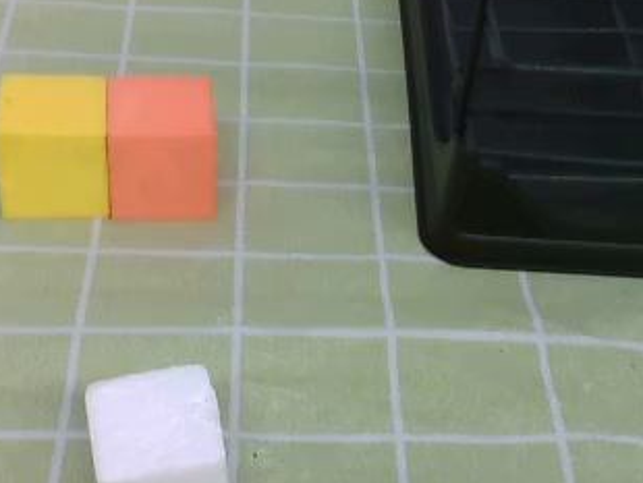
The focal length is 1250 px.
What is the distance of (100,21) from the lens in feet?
1.877

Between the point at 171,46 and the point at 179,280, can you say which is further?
the point at 171,46

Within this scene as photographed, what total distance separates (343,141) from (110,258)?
0.116m

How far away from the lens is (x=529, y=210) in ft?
1.441

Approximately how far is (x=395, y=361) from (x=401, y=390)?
0.045ft

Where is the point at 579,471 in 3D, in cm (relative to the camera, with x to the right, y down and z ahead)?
(7.9, 7.1, 38.0)

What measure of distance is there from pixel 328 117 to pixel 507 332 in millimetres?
142

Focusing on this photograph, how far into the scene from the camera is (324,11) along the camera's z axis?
594 millimetres

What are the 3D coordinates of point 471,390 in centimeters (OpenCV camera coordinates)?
(4.9, 4.9, 40.4)

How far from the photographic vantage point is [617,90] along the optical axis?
504mm

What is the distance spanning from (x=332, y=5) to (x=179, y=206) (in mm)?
180

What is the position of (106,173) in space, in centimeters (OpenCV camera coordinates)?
(-7.6, -2.4, 44.7)

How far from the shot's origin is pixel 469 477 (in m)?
0.376

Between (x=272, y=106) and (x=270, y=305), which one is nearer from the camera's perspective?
(x=270, y=305)

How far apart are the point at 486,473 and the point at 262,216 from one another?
14.2cm

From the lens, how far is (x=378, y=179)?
1.616ft

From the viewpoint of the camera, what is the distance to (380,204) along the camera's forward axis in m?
0.481

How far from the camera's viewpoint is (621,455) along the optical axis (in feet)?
1.271

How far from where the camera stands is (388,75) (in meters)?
0.553

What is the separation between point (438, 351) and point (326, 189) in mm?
96

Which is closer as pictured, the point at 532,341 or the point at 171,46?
the point at 532,341
